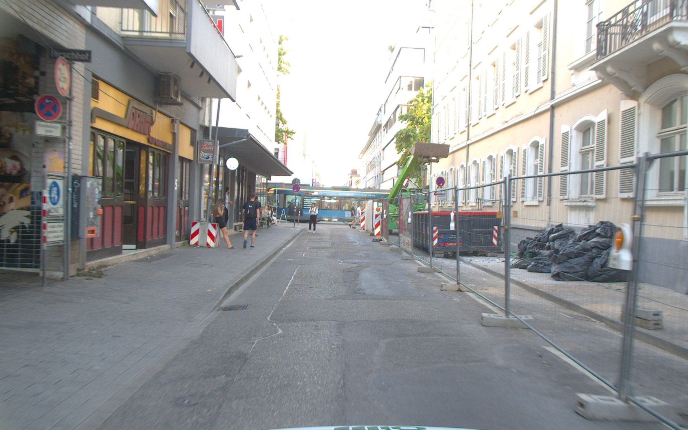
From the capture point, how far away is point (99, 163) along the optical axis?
40.3ft

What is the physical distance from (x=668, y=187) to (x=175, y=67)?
1175cm

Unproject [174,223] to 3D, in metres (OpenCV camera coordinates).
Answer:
(-5.05, 0.33, 16.69)

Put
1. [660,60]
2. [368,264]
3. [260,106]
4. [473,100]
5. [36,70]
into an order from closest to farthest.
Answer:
1. [36,70]
2. [660,60]
3. [368,264]
4. [473,100]
5. [260,106]

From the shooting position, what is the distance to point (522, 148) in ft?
71.9

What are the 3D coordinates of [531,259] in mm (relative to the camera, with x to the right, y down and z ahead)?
(5181, 1291, 16466)

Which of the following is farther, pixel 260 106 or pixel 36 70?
pixel 260 106

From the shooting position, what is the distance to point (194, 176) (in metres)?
19.1

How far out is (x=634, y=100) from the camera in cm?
1360

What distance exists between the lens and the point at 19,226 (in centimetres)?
1022

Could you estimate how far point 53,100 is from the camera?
375 inches

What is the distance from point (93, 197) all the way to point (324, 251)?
1052cm

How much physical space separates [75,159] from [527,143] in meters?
15.9

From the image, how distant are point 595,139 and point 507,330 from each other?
10.4 meters

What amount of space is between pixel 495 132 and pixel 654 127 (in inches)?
498

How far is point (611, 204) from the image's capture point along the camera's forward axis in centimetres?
1472

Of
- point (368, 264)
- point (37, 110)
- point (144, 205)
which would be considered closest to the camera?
point (37, 110)

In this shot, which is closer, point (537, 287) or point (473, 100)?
point (537, 287)

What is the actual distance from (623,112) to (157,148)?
1176 cm

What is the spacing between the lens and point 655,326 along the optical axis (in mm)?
8415

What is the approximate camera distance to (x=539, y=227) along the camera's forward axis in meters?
19.7

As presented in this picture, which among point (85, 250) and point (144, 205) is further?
point (144, 205)

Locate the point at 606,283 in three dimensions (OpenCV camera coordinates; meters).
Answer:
(5.63, 1.50, 12.69)
